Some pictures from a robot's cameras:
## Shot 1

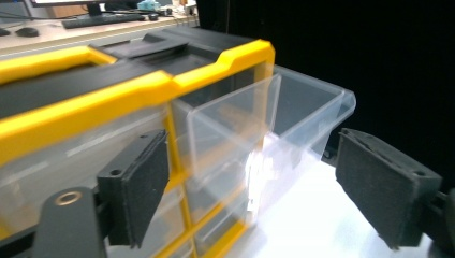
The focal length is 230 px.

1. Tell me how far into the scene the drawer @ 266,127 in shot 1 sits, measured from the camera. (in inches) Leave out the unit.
10.5
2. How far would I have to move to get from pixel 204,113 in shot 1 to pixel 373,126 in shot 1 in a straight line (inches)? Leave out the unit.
50.8
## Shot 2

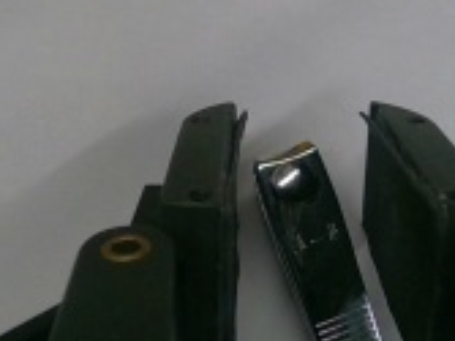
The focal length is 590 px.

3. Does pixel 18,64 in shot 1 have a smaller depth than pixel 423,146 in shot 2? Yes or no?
No.
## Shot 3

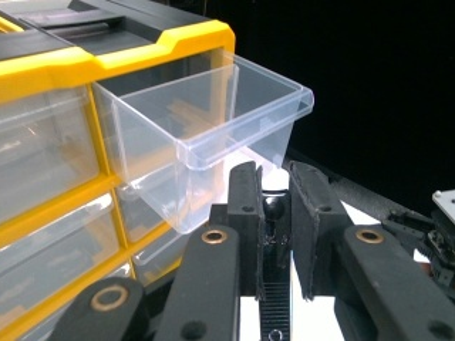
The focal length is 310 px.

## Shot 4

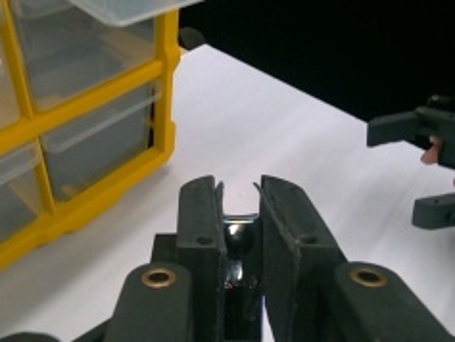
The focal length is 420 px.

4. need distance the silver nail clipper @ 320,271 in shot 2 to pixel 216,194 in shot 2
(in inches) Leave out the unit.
1.1
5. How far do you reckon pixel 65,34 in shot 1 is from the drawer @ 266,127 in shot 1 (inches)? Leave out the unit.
51.6
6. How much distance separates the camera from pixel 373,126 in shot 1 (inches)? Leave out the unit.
47.7
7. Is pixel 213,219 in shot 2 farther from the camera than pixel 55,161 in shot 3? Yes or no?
No.
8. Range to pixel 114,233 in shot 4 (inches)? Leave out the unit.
14.0
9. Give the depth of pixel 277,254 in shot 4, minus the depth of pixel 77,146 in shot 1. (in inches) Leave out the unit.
-2.8
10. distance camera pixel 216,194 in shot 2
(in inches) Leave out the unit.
2.9
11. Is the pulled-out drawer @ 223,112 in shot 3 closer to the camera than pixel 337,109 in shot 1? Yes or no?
No.
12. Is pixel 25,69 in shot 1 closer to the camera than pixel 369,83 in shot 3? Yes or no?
Yes.
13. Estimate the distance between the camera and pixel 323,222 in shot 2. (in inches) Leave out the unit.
3.5
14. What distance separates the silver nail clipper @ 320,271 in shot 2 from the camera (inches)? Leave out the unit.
3.7
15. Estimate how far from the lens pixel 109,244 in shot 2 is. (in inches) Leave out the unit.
2.8
